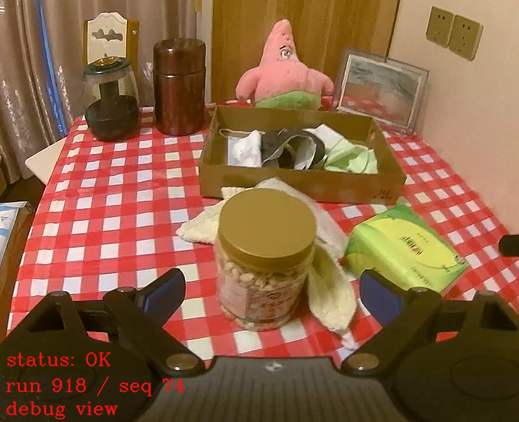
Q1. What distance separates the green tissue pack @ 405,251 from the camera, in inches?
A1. Looks like 12.7 inches.

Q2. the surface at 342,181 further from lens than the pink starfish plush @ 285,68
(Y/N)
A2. N

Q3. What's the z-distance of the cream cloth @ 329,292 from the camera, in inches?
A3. 13.8 inches or so.

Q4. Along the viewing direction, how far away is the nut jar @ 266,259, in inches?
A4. It's roughly 10.2 inches from the lens.

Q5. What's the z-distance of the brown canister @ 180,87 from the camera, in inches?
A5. It's 22.1 inches away.

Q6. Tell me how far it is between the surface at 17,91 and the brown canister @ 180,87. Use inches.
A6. Straight line: 55.7 inches.

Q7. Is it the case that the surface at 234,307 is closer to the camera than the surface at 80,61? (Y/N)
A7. Y

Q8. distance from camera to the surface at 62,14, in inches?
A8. 41.2 inches or so.

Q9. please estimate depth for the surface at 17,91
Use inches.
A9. Estimated at 47.8 inches.

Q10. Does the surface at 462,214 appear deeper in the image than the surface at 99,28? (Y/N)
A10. N

